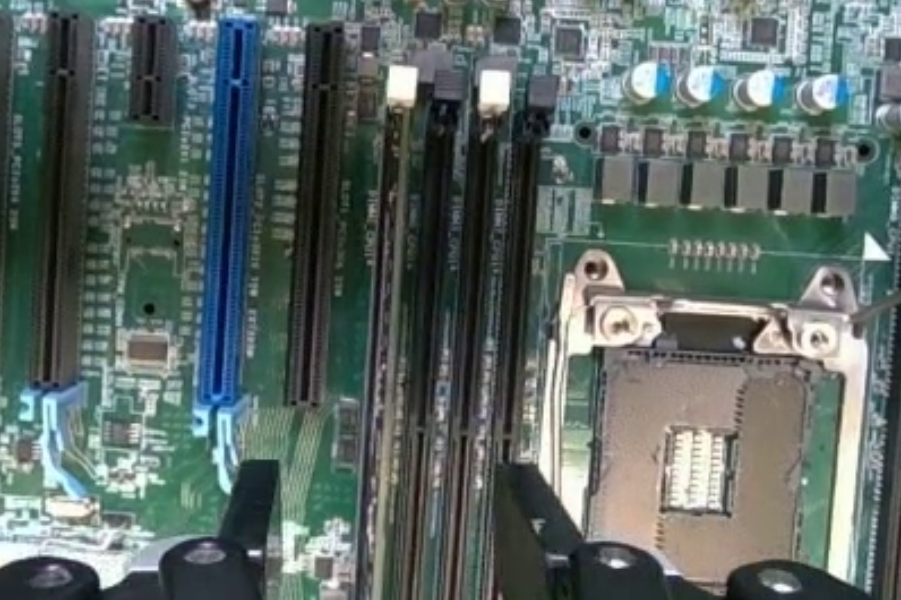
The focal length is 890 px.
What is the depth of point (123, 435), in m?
0.221
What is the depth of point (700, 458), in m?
0.213
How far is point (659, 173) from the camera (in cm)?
20.7
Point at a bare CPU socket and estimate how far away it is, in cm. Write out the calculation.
Position in the image: (705, 451)
Endpoints: (595, 459), (800, 478)
Size in the image = √((800 − 595)² + (478 − 459)²) = 206 px
Actual size ≈ 4.9 cm
Distance from the camera = focal length × actual size ÷ size in the image = 890 × 4.9 ÷ 206 = 21.2 cm
